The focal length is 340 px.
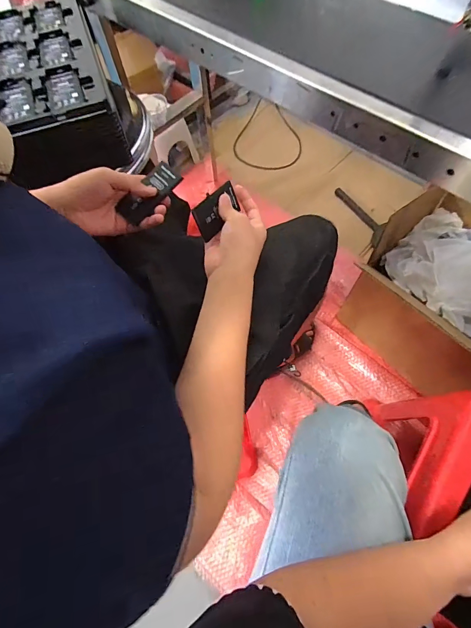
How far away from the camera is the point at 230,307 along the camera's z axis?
0.362m

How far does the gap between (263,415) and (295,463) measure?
1.836 ft

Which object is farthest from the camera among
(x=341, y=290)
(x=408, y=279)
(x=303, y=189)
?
(x=303, y=189)

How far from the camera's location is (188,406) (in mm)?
312

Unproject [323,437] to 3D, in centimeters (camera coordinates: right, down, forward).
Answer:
(10.9, 15.3, 41.5)

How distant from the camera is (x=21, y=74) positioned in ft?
1.500

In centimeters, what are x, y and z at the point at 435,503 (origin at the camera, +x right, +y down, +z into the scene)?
(27.3, 25.8, 45.9)

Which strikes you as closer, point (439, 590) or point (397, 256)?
point (439, 590)

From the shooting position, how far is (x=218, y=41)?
18.50 inches

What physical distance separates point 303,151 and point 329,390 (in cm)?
96.5

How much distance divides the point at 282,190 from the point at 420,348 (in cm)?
84.6

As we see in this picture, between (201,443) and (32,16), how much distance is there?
0.694 meters

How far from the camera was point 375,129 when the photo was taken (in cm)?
40.6

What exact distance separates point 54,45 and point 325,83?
39.6cm

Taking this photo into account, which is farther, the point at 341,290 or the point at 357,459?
the point at 341,290

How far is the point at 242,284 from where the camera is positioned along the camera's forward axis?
37.3cm

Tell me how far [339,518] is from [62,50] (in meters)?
0.714

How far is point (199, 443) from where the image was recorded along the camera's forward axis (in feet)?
0.989

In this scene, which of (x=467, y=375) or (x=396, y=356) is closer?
(x=467, y=375)

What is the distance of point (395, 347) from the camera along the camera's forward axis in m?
0.922

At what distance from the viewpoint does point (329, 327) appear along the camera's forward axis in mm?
1062

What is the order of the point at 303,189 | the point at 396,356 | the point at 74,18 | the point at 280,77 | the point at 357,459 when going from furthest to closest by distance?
the point at 303,189
the point at 396,356
the point at 74,18
the point at 280,77
the point at 357,459

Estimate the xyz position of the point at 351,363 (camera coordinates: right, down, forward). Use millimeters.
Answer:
(349, 150, 1015)
